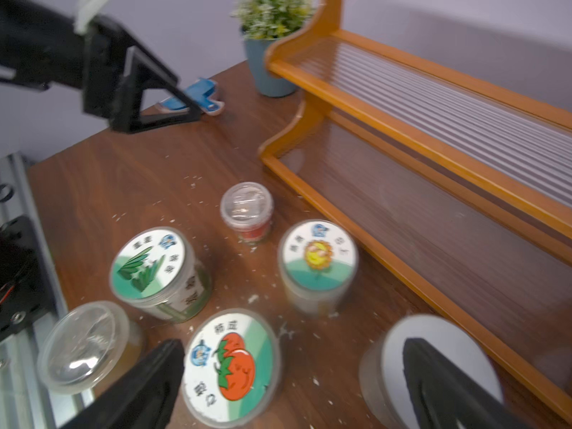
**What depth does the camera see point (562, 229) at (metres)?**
About 0.191 metres.

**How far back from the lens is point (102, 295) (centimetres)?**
33.9 centimetres, roughly.

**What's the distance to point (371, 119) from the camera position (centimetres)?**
The depth is 27.1 centimetres.

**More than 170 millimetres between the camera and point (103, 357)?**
Yes.

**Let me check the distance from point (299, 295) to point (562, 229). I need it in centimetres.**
It comes to 22.1 centimetres.

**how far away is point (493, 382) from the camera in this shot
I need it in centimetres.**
About 18.1 centimetres from the camera.

